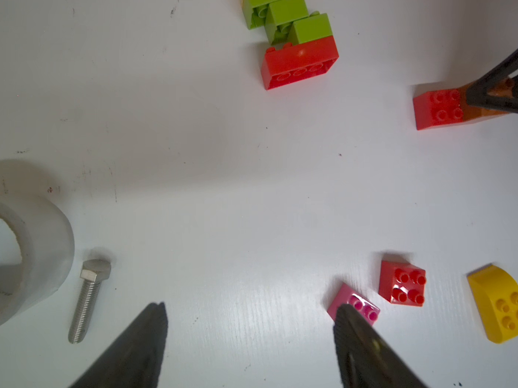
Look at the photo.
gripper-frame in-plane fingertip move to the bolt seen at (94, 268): 5 inches left; 3 inches down.
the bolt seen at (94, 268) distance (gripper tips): 7 inches.
